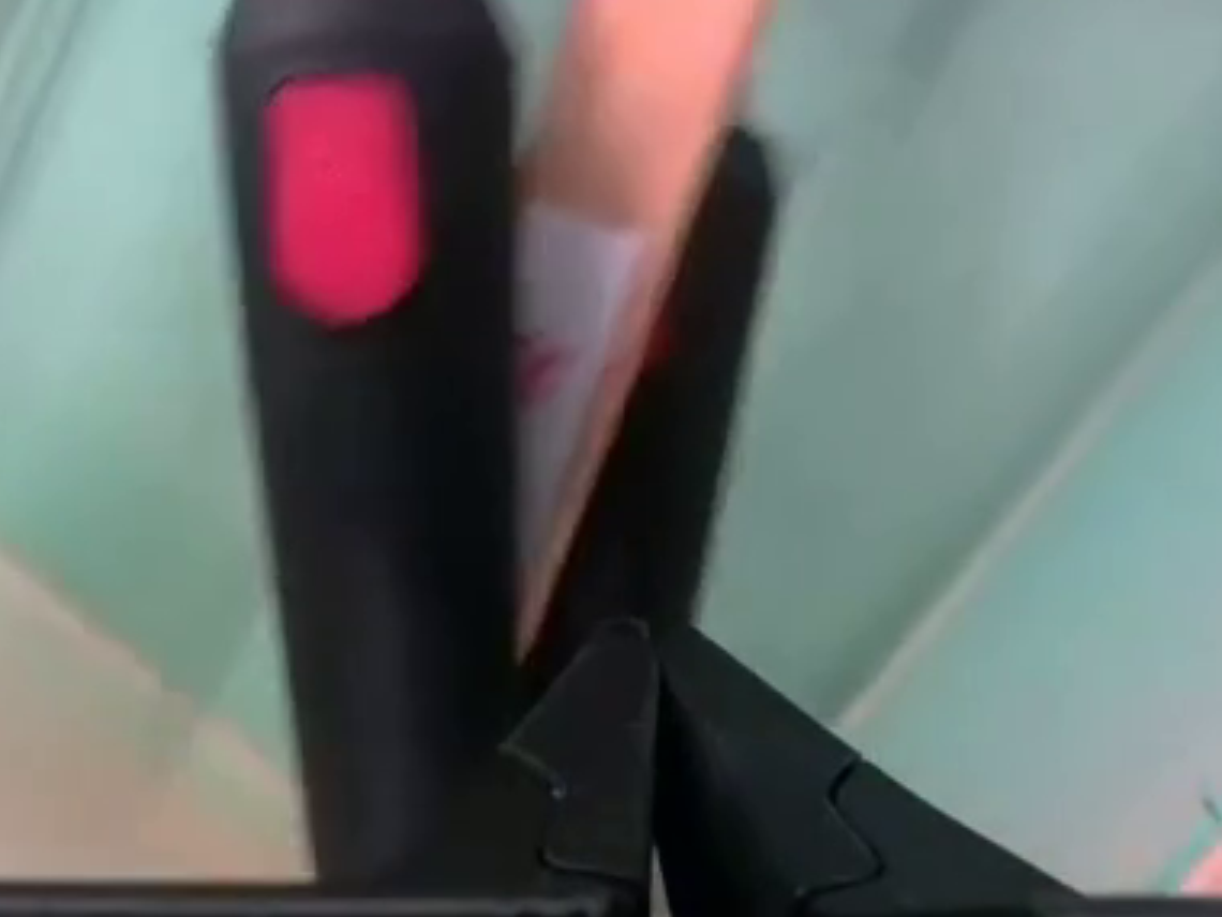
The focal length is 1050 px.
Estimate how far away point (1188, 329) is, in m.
0.13
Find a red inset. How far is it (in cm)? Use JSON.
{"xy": [336, 127], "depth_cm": 8.1}
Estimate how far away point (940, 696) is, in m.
0.14
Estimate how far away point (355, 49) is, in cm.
8.0
